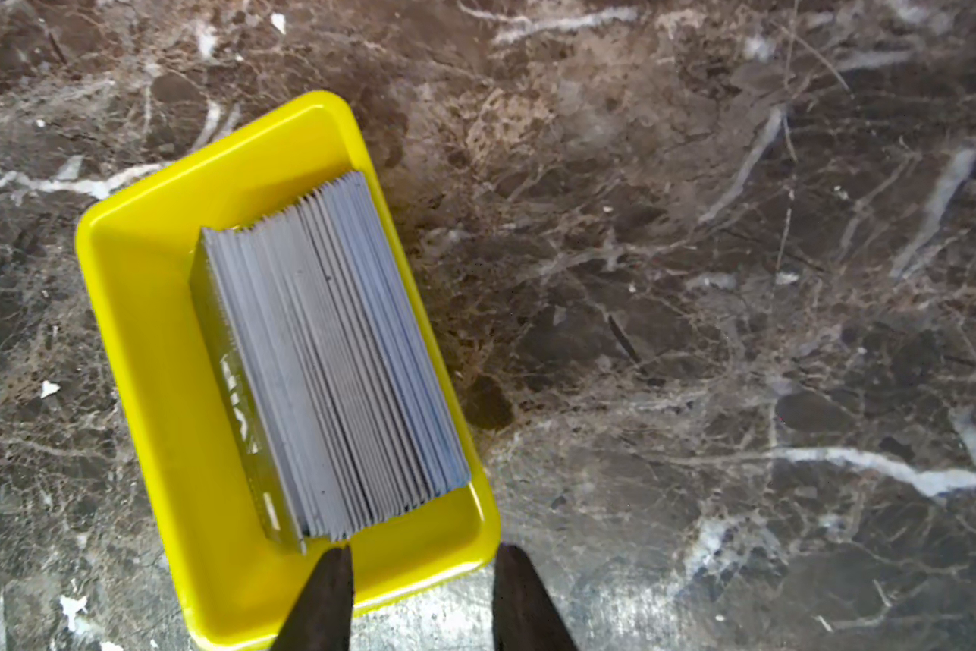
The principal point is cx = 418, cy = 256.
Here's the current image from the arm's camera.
Question: To reach the credit cards, what x, y, z offset in inches should be added to the fingertip position? Axes are the camera's: x right, y up, z backward.
Answer: (-0.8, 1.3, -1.8)

